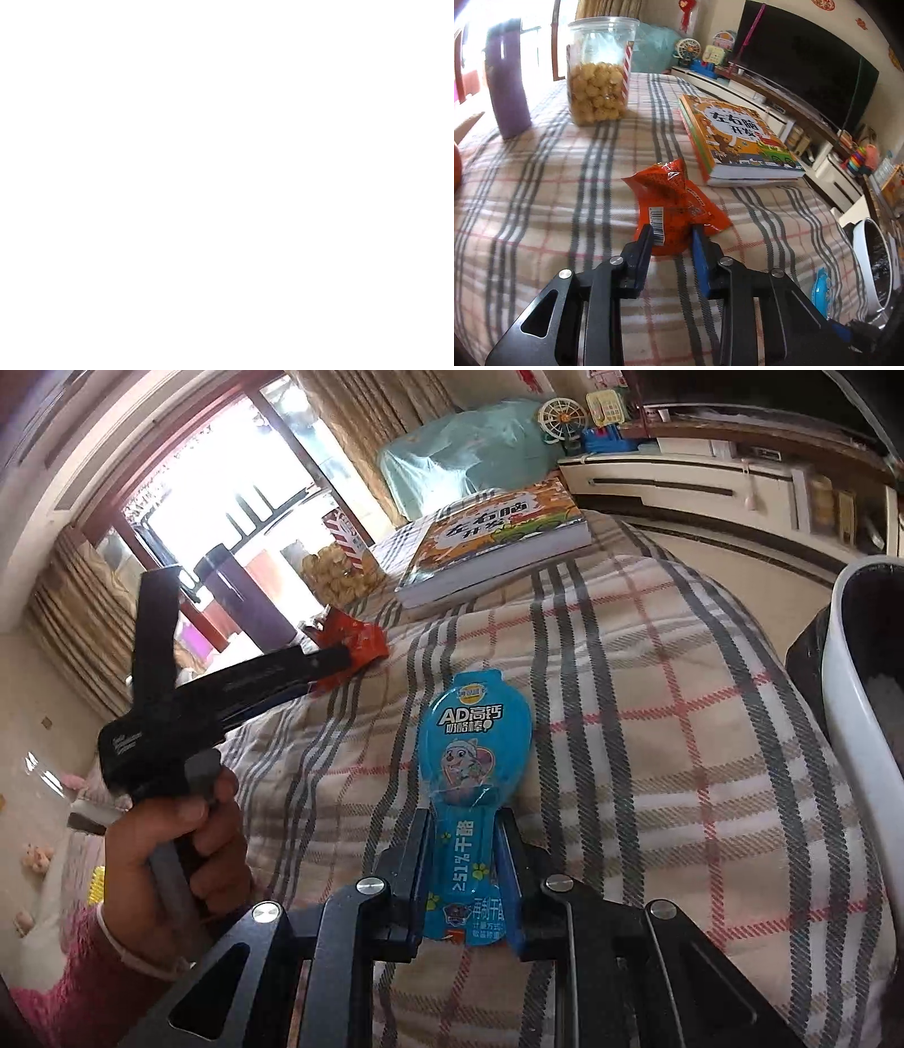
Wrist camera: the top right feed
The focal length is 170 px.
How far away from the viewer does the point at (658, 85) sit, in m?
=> 0.360 m.
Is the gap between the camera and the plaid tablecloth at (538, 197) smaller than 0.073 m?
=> Nope.
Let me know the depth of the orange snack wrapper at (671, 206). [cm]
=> 10.5 cm.
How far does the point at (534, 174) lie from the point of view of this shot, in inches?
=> 5.7 in.
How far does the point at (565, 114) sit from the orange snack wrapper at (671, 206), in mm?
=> 244 mm.
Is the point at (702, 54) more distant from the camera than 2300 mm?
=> Nope.
